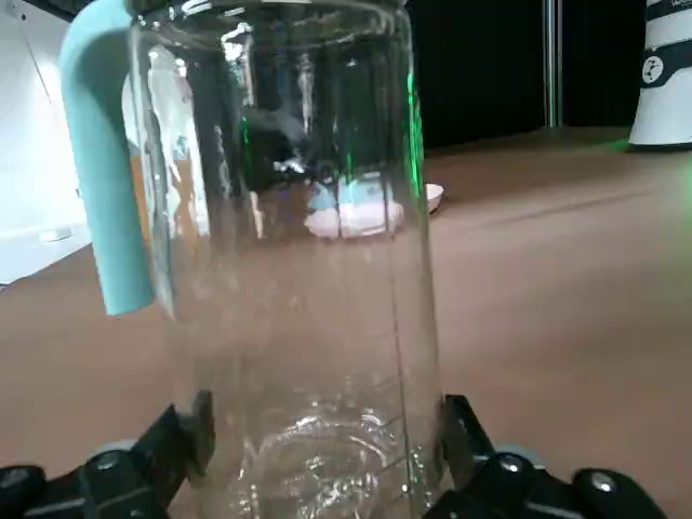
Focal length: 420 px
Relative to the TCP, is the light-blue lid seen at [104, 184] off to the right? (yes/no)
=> No.
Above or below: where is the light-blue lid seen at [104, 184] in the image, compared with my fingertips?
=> Above.
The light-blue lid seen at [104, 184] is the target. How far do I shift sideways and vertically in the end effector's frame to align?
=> Left 0.084 m and up 0.081 m.
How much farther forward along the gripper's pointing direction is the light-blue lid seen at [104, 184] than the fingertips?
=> 0.011 m.
